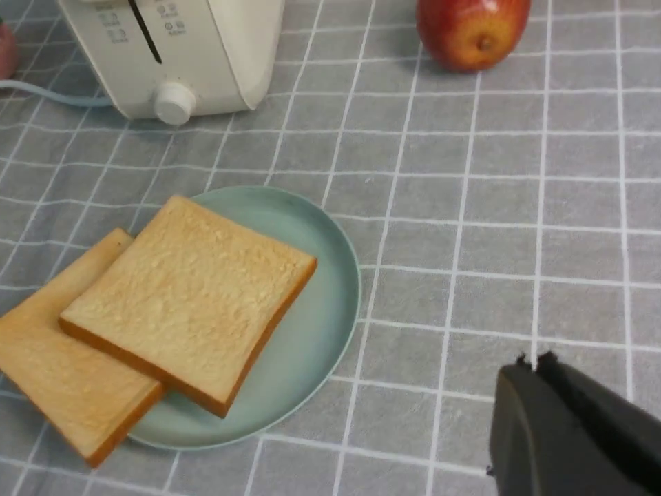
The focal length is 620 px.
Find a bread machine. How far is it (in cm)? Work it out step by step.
Position in the image: (202, 61)
Opposite edges: (89, 62), (274, 62)
Span in the image = 274 − 89 = 185 px
Actual span ≈ 13.8 cm
Depth = focal length × actual span / span in the image = 620 × 13.8 / 185 = 46.2 cm
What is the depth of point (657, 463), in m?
0.08
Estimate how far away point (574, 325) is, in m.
0.35
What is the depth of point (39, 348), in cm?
37.3
